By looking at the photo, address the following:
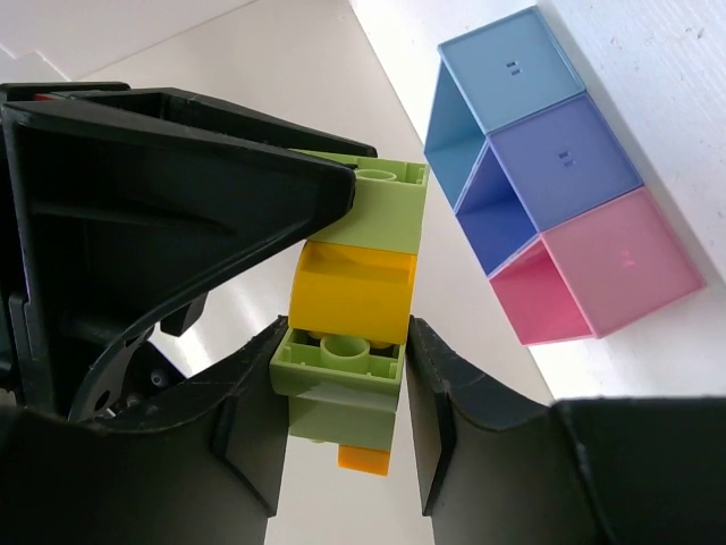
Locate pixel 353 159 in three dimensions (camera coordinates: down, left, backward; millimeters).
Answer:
(-37, 4, -136)

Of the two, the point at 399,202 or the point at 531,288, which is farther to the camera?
the point at 531,288

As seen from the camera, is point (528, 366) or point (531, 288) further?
point (528, 366)

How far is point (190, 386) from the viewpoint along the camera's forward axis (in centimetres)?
9.0

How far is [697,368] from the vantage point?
30.7 centimetres

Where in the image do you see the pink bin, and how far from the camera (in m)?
[617, 254], 0.275 m

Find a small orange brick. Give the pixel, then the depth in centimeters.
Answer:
(365,458), 13.3 centimeters

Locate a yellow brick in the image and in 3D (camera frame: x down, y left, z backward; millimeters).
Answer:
(353, 290), at (3, 3, -117)

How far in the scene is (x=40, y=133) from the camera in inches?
4.17

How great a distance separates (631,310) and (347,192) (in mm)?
231

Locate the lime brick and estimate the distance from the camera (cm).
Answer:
(339, 375), 11.2 cm

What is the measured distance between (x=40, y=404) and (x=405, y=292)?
0.119 meters

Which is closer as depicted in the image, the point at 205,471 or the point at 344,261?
the point at 205,471

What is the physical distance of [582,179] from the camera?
28.5 cm

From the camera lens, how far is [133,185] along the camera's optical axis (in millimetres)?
118

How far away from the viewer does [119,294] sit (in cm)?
13.3

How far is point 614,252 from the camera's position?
0.275 m

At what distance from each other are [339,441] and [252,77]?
0.764 metres

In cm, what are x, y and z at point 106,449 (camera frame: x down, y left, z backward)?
(1.8, 2.7, -4.6)

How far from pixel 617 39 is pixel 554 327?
0.834ft

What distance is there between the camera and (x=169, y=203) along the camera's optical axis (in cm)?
11.9
